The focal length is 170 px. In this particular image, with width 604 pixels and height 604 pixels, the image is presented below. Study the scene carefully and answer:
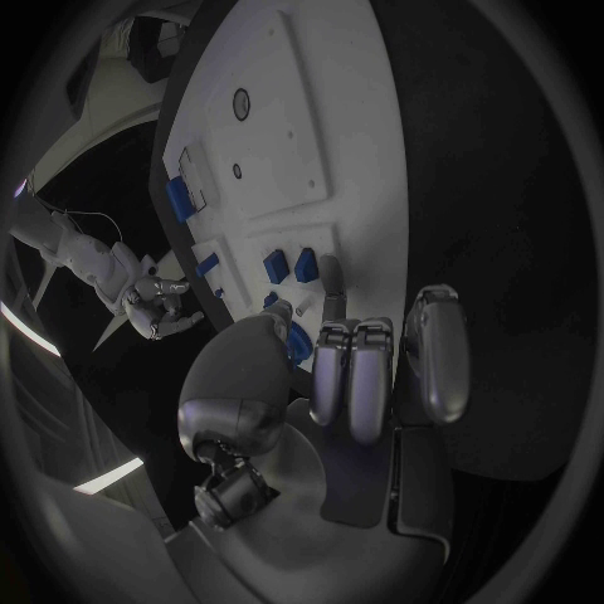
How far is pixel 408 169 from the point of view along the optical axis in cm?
7.7

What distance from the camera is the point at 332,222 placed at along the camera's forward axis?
122 mm

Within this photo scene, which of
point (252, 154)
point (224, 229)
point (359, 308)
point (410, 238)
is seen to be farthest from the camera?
point (224, 229)

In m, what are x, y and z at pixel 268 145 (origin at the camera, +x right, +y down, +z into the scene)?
(-0.027, -0.094, 0.105)

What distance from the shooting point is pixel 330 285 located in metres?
0.13

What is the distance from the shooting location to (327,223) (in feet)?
0.40

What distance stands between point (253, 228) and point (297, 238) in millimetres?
69

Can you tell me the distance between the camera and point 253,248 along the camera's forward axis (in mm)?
184

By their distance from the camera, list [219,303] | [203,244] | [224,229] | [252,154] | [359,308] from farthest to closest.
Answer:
[219,303], [203,244], [224,229], [359,308], [252,154]

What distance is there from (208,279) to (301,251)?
27.8cm

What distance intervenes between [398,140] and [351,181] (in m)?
0.04

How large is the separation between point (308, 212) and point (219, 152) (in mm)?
110

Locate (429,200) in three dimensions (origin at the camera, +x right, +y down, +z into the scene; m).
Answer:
(0.072, -0.048, 0.076)

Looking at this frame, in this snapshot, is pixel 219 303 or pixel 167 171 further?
pixel 219 303

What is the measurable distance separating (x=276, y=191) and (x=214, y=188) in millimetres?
112

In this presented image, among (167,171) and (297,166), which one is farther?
(167,171)

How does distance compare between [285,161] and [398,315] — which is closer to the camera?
[285,161]

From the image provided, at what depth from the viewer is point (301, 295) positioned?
0.19 meters

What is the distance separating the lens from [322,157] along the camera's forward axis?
0.309ft

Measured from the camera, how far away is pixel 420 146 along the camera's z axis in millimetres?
63

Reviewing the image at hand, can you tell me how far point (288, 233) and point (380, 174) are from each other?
0.273ft

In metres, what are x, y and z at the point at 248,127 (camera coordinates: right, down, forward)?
(-0.045, -0.112, 0.104)

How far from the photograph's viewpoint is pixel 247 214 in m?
0.16
